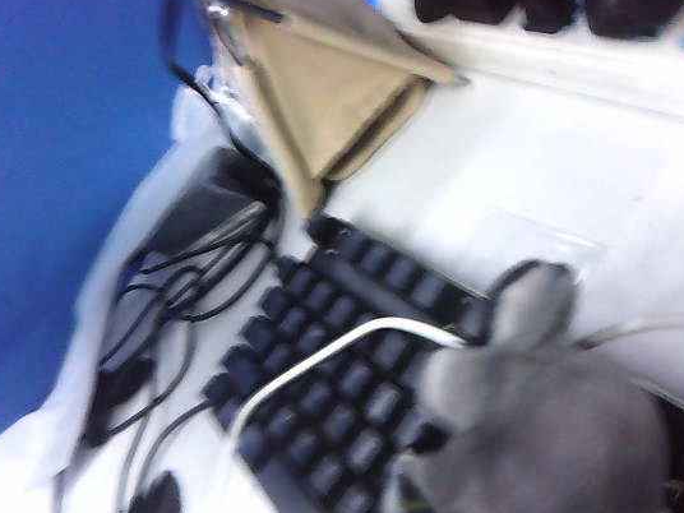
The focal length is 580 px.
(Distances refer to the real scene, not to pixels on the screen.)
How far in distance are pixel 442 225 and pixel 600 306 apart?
9.7 cm

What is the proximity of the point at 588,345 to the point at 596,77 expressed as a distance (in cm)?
12.1

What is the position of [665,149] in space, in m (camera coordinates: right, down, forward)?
(0.137, -0.045, 0.247)

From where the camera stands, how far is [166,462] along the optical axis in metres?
0.366

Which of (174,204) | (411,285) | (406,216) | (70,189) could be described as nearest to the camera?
(411,285)

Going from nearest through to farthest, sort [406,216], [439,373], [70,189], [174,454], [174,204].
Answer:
[439,373] < [406,216] < [174,454] < [174,204] < [70,189]

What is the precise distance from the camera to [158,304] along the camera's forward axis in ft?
1.443

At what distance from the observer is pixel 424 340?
234mm

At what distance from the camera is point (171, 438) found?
0.373 meters

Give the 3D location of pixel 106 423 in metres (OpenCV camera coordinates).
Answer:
(-0.171, 0.121, 0.425)

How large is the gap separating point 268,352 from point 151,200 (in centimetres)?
17.4

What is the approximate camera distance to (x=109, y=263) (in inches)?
16.16

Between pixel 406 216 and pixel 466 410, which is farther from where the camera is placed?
pixel 406 216

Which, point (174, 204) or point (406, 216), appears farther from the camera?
point (174, 204)

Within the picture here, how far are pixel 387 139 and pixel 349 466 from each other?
0.208m

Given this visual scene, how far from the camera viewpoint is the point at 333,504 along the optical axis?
232 millimetres

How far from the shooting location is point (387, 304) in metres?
0.261

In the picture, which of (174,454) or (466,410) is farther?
(174,454)

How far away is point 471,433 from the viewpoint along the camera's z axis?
129mm

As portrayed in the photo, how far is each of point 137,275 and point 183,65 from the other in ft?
0.580

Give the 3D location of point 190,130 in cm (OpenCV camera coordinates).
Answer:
(-11.5, -9.6, 44.2)

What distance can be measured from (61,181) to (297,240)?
0.673 feet

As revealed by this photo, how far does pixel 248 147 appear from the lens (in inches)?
16.45
